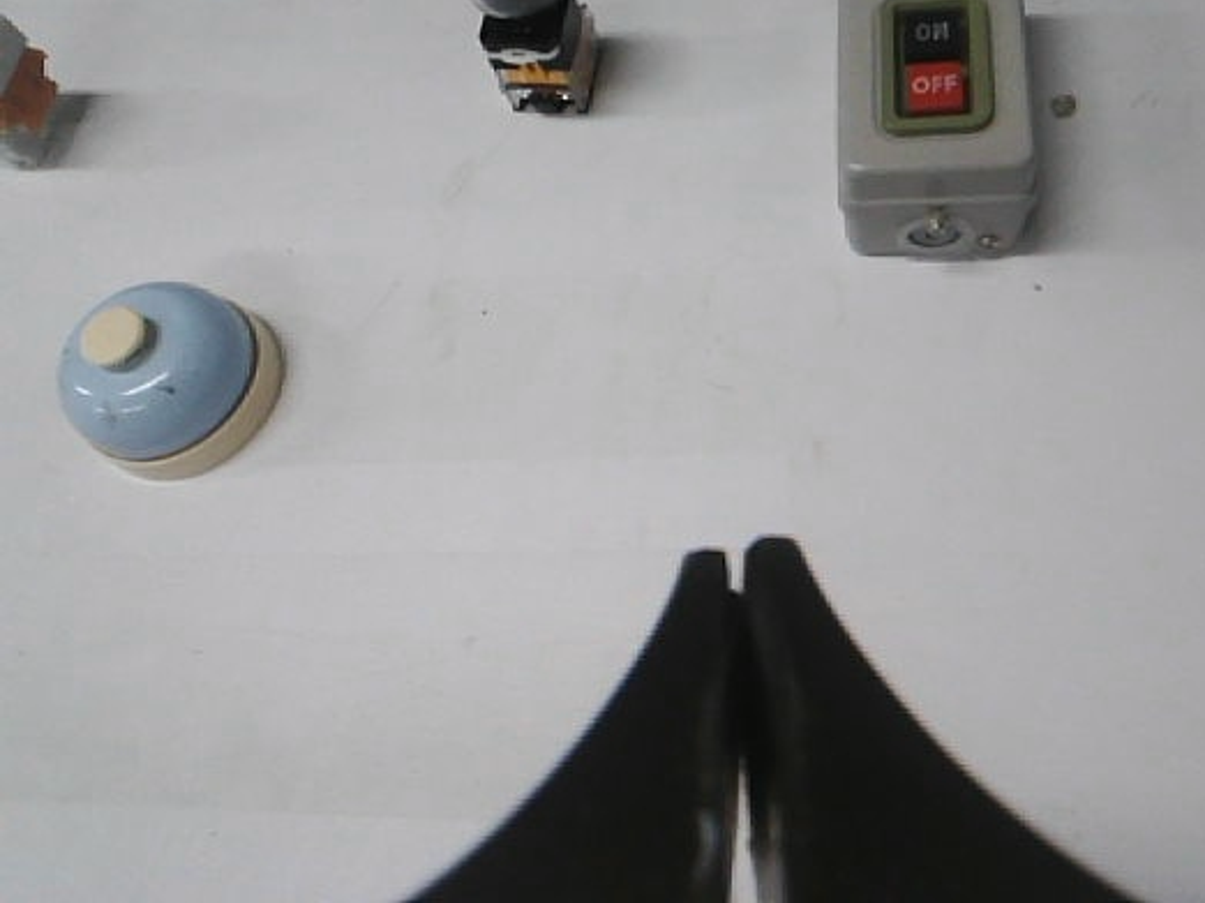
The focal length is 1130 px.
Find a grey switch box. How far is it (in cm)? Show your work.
Location: (936, 151)
Edge pixels: (839, 91), (1028, 91)
Size in pixels = 1028 − 839 = 189 px
Physical size ≈ 5.7 cm
Depth = focal length × physical size ÷ size in pixels = 1130 × 5.7 ÷ 189 = 34.1 cm
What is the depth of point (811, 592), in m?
0.100
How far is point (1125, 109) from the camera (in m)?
0.397
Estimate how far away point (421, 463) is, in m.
0.362
